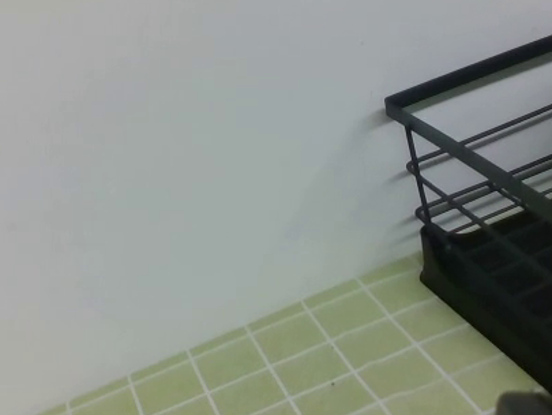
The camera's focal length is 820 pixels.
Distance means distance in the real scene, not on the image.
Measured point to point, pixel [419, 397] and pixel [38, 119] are 29 centimeters apart.
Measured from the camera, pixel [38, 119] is 50 centimeters away.
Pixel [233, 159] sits 56 centimeters from the camera.
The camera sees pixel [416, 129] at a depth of 57 centimeters.
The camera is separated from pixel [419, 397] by 52 centimeters.
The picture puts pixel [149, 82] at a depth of 52 centimeters.
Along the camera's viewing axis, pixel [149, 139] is 53 centimeters out.
